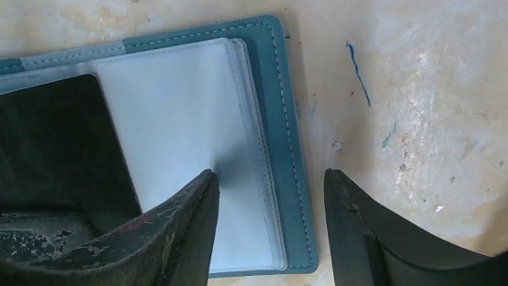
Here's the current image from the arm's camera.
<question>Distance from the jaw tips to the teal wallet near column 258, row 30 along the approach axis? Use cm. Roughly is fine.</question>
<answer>Roughly 3 centimeters</answer>
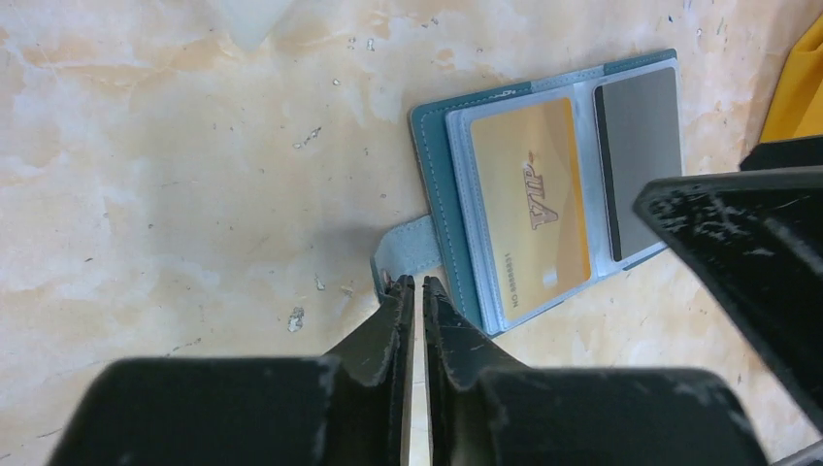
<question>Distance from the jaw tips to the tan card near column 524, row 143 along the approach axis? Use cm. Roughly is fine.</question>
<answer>Roughly 6 centimeters</answer>
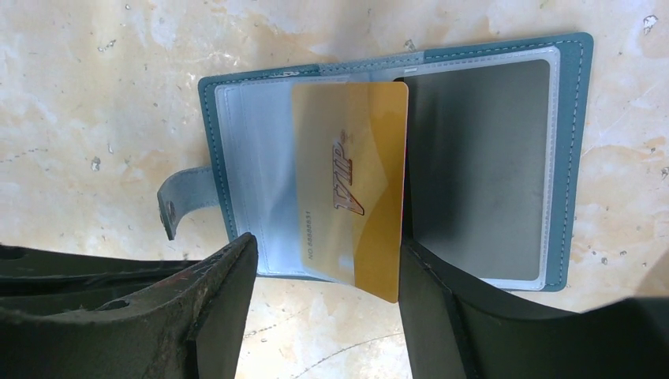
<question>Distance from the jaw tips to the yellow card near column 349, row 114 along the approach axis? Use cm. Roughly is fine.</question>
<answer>Roughly 3 centimeters</answer>
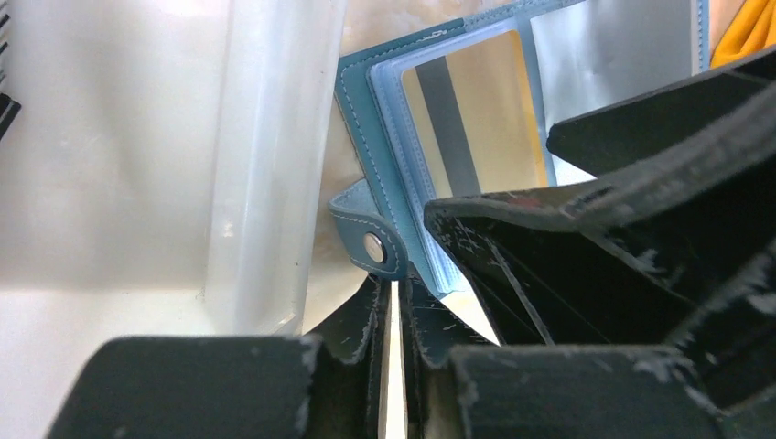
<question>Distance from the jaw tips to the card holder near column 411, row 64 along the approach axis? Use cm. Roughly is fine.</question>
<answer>Roughly 6 centimeters</answer>
